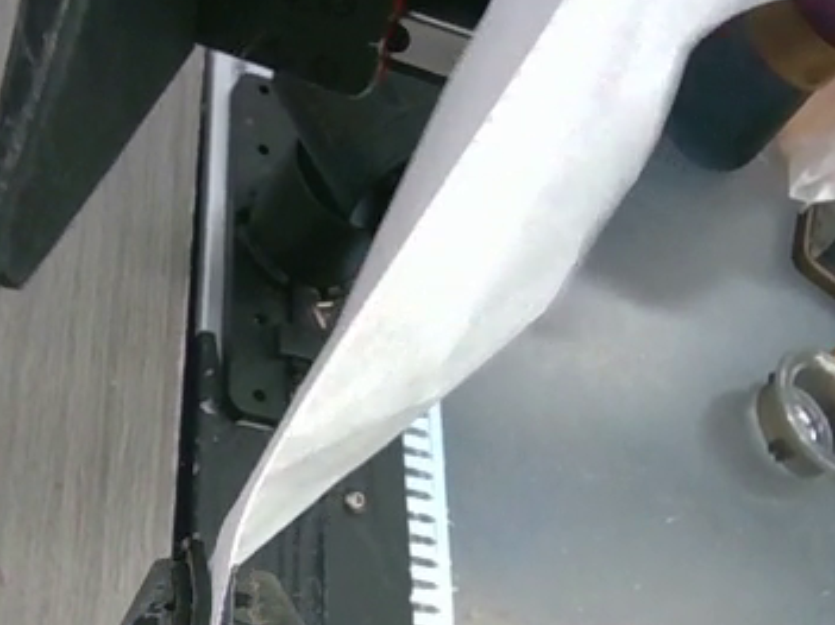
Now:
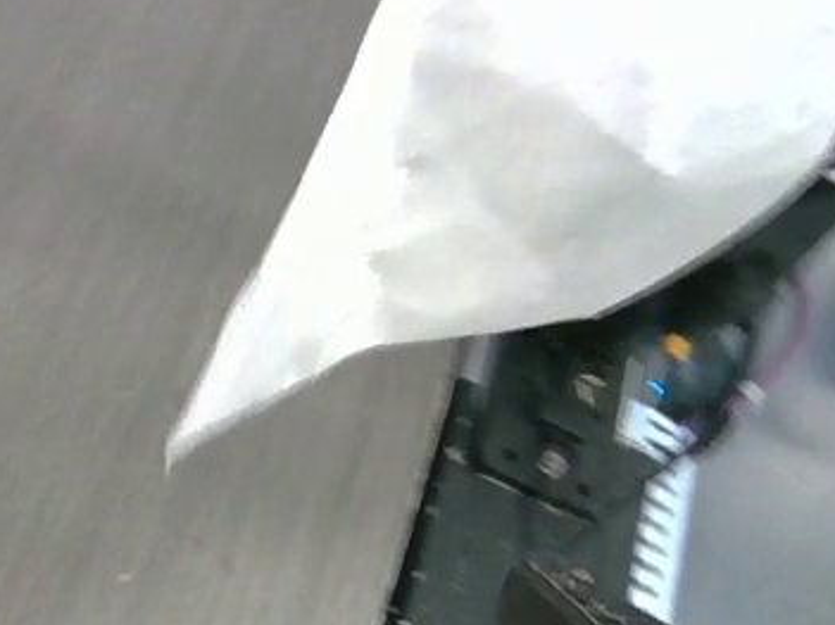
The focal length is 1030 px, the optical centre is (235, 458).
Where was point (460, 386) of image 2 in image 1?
[200, 339]
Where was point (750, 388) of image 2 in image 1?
hidden
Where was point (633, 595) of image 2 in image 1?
[409, 502]
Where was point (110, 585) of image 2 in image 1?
out of view
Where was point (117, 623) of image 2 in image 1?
out of view
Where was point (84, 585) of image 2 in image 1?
out of view
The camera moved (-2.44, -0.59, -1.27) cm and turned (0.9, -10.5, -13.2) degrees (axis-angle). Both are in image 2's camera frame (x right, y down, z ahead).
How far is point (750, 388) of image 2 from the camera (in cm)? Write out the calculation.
In image 1: hidden, so can't triangulate
Depth ≈ 53.4 cm
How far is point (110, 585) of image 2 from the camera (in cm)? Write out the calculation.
In image 1: out of view, so can't triangulate
Depth ≈ 40.1 cm
